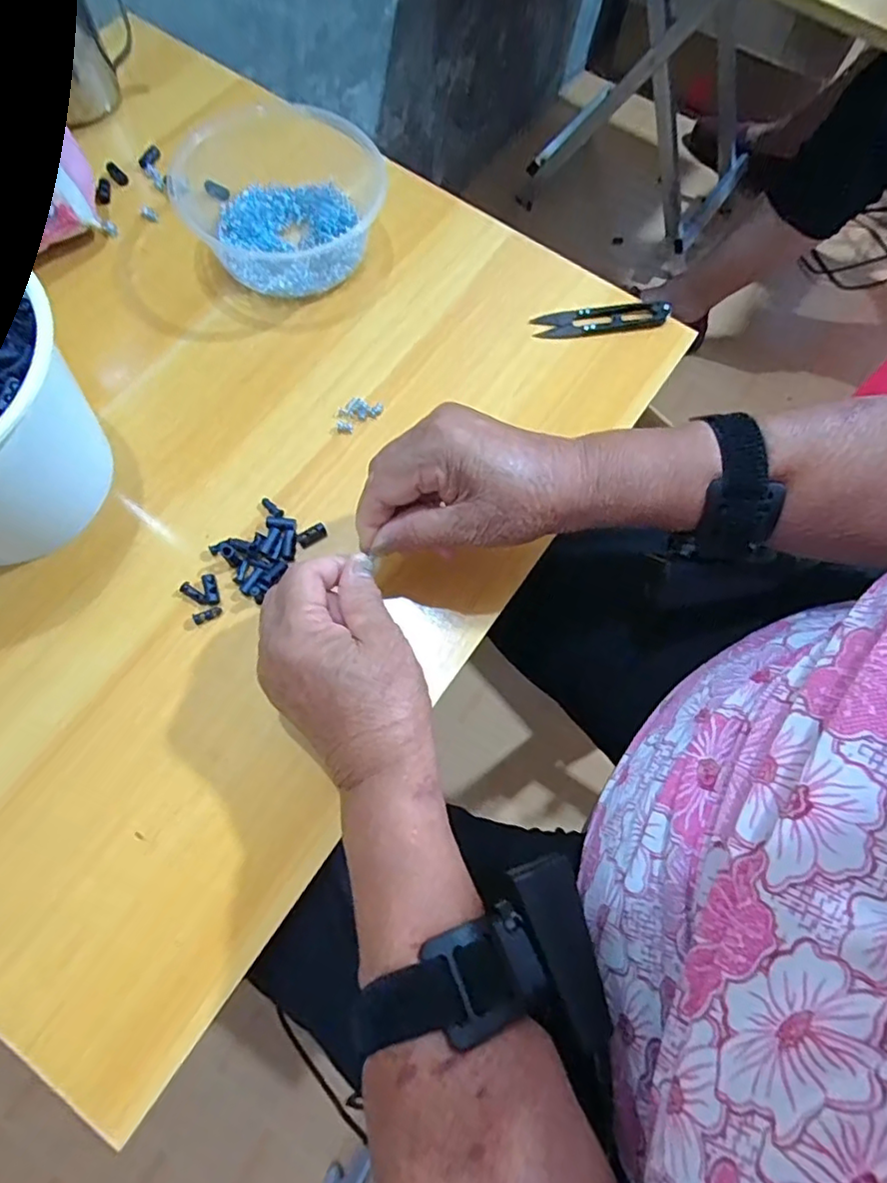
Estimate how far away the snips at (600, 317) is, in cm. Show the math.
Edges: (531, 326), (670, 307)
Physical size ≈ 10.5 cm
Size in pixels = sqrt((670 - 531)^2 + (326 - 307)^2) = 140 px
Focal length ≈ 580 px
Distance from the camera = focal length * physical size / size in pixels = 580 * 10.5 / 140 = 43.5 cm
